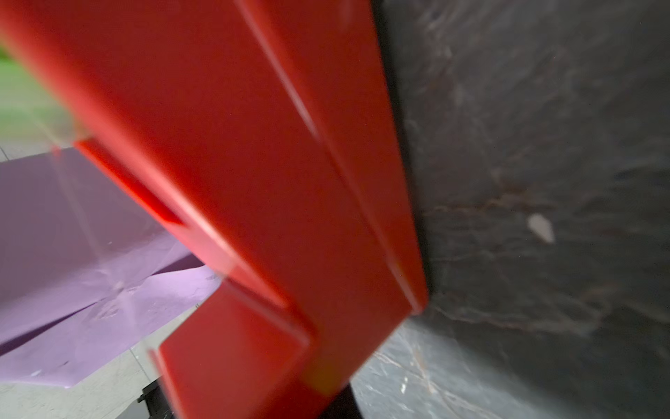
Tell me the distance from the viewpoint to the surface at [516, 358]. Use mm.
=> 66 mm
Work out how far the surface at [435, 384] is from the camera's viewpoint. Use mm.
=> 94 mm
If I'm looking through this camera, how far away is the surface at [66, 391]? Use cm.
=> 54.7 cm
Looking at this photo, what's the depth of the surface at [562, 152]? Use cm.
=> 4.3 cm
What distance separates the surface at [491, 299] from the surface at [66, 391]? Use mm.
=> 887 mm
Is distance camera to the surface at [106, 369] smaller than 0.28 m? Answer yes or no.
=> no
